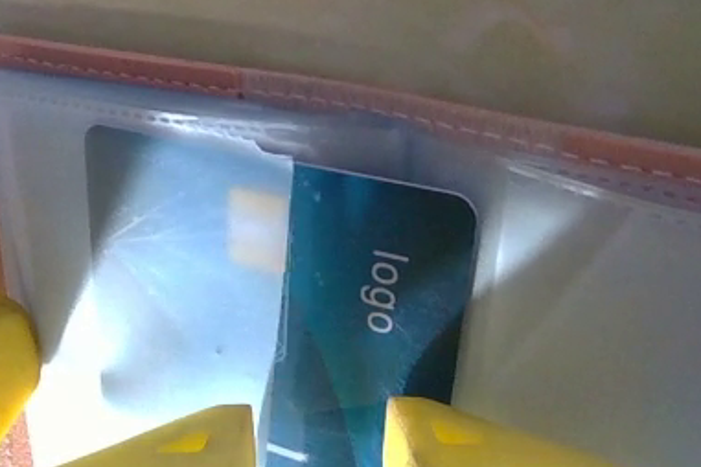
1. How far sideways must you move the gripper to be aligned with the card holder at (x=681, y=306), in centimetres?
Right by 4.1cm.
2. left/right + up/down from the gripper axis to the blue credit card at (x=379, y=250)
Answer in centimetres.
Right by 0.7cm, then up by 2.2cm.
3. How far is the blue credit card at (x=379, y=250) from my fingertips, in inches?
1.0in.
